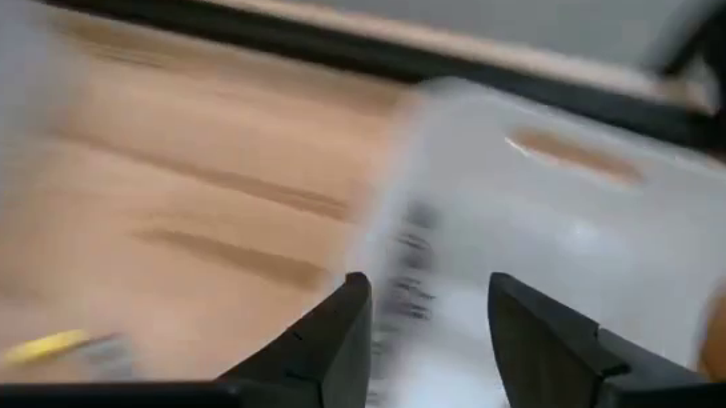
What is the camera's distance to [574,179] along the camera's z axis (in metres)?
0.191

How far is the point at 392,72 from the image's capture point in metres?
0.276

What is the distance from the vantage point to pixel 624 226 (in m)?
0.186

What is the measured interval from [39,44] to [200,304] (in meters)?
0.195

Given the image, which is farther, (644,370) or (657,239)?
(657,239)

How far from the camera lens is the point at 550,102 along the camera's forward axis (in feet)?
0.818

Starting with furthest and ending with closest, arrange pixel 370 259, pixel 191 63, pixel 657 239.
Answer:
pixel 191 63 > pixel 370 259 > pixel 657 239

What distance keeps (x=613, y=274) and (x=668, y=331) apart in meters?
0.042

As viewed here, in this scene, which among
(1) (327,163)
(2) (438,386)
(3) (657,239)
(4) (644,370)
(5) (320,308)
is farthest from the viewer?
(1) (327,163)

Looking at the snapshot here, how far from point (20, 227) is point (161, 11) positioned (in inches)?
6.68

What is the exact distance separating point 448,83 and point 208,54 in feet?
0.551

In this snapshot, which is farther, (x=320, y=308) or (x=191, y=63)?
(x=191, y=63)

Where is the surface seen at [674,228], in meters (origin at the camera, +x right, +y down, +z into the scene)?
(0.128, 0.010, 0.167)

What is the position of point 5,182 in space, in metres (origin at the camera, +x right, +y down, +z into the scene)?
(-0.227, -0.014, 0.292)

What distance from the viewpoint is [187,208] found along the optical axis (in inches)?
10.73

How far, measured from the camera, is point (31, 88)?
0.289m

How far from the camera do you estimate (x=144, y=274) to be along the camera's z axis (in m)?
0.262

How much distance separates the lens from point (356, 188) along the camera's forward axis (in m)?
0.260

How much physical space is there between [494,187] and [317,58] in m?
0.148

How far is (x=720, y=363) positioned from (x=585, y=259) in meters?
0.076

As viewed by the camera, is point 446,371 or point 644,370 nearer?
point 644,370

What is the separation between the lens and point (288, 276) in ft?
0.814

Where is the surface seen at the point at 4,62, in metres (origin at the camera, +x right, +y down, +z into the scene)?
(-0.210, -0.083, 0.271)
